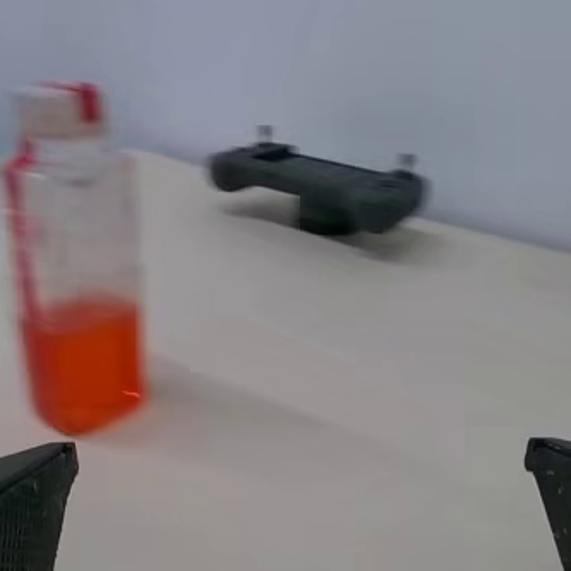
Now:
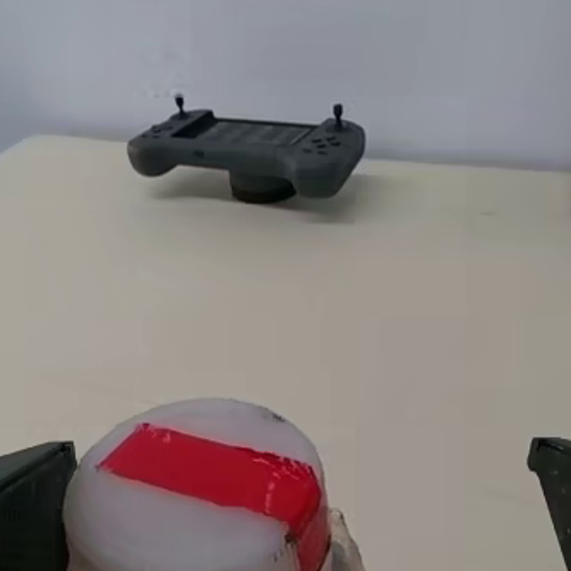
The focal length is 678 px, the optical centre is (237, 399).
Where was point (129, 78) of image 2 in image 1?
[228, 110]
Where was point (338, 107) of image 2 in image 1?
[410, 157]
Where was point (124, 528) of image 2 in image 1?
moved
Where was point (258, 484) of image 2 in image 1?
moved
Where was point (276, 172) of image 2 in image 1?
[340, 203]
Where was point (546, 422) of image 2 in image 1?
hidden
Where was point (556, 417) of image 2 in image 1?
hidden
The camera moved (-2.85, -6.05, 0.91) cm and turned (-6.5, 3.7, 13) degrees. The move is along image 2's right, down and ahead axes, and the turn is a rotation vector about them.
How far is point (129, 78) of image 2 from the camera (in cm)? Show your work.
In image 1: (228, 110)
Lens distortion: small
With the camera's turn undone = (228, 110) rotated by (6.5, -3.7, -13) degrees = (105, 28)
Shift in y = 28 - 78 = -50 px
Pixels from centre = 28 - 399 = -371 px
Depth = (focal length * move down - pixels from centre * move ahead) / shift = (678 * (-6.05) - (-371) * 0.91) / (-50) = (-4101.9 - (-337.61)) / (-50) = -3764.29 / (-50) = 75.3 cm
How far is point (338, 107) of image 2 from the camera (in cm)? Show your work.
In image 1: (410, 157)
Lens distortion: small
With the camera's turn undone = (410, 157) rotated by (6.5, -3.7, -13) degrees = (302, 41)
Shift in y = 41 - 107 = -66 px
Pixels from centre = 41 - 399 = -358 px
Depth = (focal length * move down - pixels from centre * move ahead) / shift = (678 * (-6.05) - (-358) * 0.91) / (-66) = (-4101.9 - (-325.78)) / (-66) = -3776.12 / (-66) = 57.2 cm
